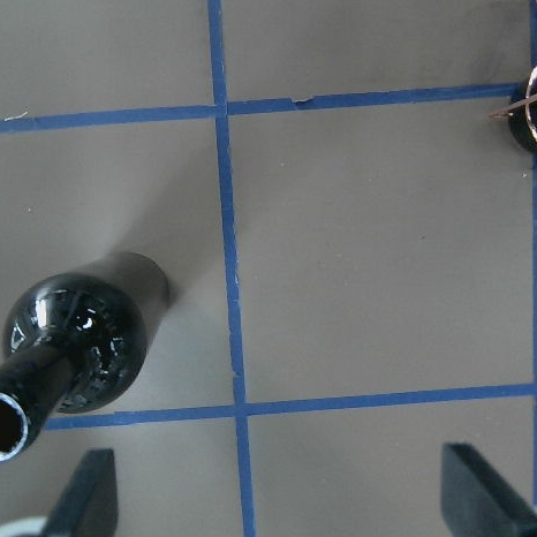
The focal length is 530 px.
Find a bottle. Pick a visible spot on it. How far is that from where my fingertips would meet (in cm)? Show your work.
Where the fingertips would meet: at (275, 457), depth ≈ 16.0 cm
Bottle: at (78, 354), depth ≈ 23.7 cm
Ahead = object depth - fingertip depth = 23.7 - 16.0 = 7.7 cm
Right of the fingertips ≈ -8.2 cm
Down from the fingertips ≈ -1.7 cm
Straight-line distance = sqrt(ahead^2 + right^2 + down^2) = sqrt(7.7^2 + (-8.2)^2 + (-1.7)^2) = 11.4 cm
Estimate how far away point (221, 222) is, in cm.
41.8
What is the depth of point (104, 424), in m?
0.435
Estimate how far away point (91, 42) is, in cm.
40.1
